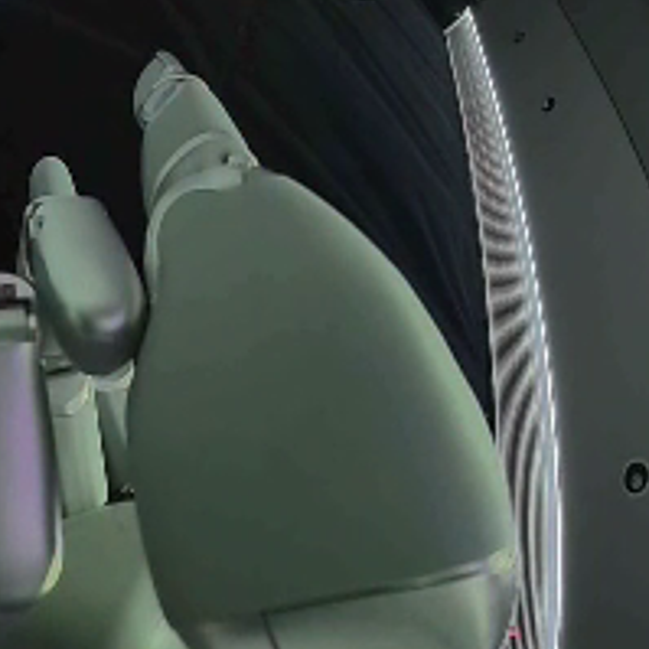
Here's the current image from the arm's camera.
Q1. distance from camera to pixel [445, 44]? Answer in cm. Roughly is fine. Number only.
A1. 295

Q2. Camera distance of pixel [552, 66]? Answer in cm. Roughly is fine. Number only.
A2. 205

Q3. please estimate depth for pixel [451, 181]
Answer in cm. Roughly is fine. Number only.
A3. 188

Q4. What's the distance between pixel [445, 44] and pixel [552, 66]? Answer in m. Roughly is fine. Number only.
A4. 1.11

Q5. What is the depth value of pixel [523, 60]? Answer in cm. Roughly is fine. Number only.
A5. 225

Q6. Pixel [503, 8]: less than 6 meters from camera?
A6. yes

